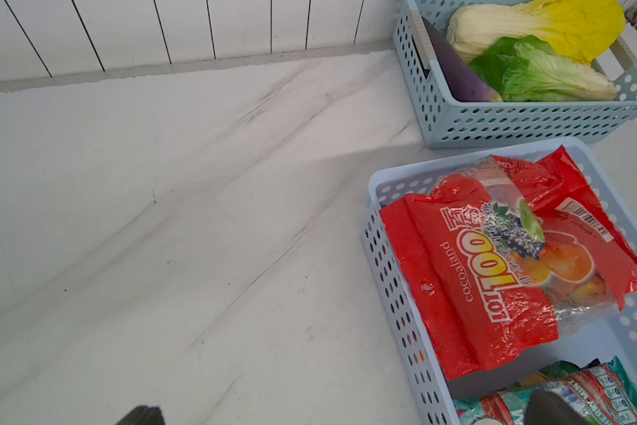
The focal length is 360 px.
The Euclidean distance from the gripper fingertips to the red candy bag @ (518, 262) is 21 cm.
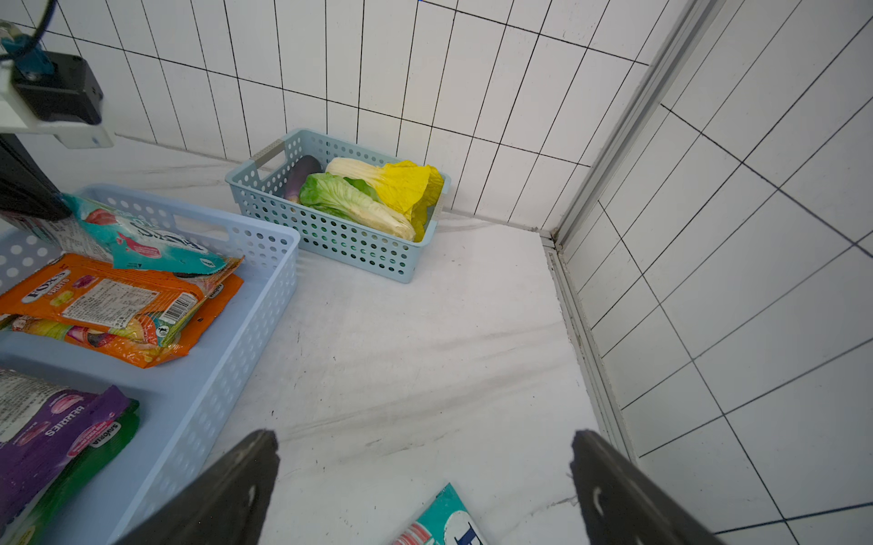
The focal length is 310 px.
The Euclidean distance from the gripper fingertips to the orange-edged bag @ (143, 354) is 35 cm.
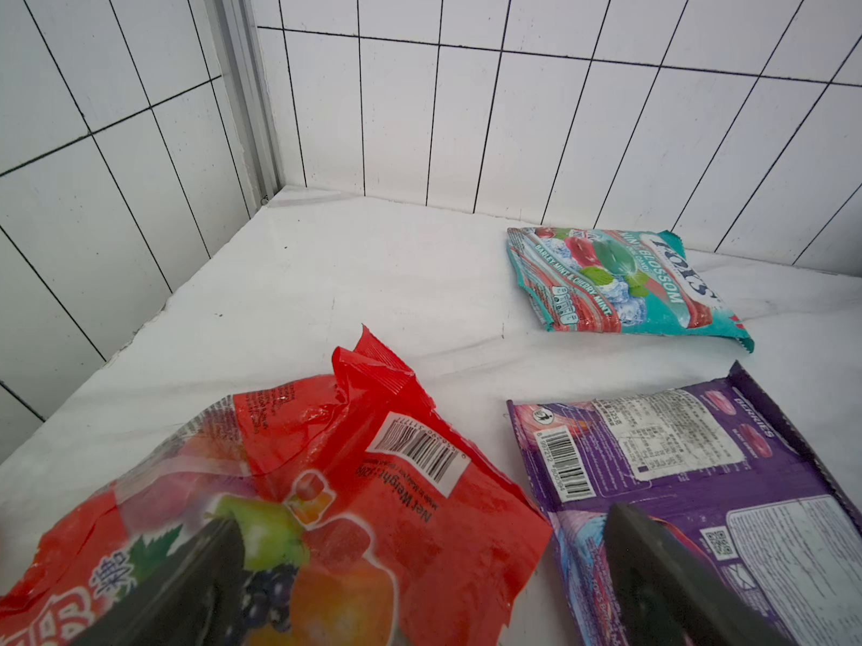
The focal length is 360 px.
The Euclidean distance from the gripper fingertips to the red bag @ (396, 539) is 4 cm.
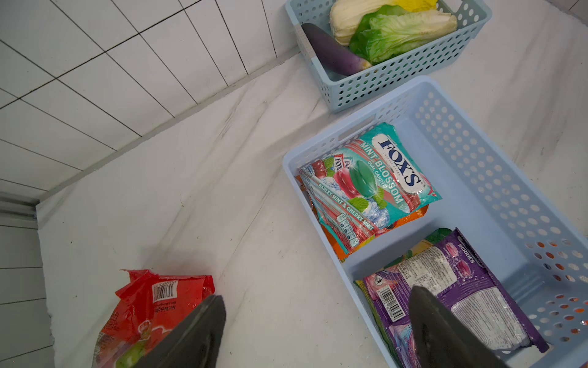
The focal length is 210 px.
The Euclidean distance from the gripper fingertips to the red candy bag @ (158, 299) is 28 cm.
